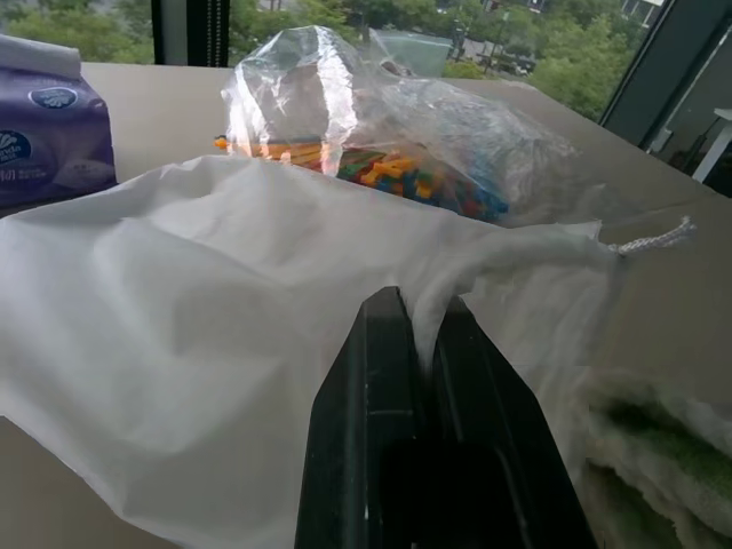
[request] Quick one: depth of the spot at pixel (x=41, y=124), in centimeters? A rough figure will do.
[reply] Somewhere near 25 centimeters.
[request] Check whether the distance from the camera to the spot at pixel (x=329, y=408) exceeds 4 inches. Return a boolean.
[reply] false
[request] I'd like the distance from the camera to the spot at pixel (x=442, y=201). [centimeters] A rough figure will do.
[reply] 34 centimeters from the camera.
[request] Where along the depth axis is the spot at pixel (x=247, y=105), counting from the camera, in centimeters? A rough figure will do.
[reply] It's about 35 centimeters away.
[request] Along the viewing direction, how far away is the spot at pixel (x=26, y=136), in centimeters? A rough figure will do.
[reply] Roughly 24 centimeters from the viewpoint.
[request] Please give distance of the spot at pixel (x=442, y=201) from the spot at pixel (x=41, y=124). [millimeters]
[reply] Approximately 253 millimeters.
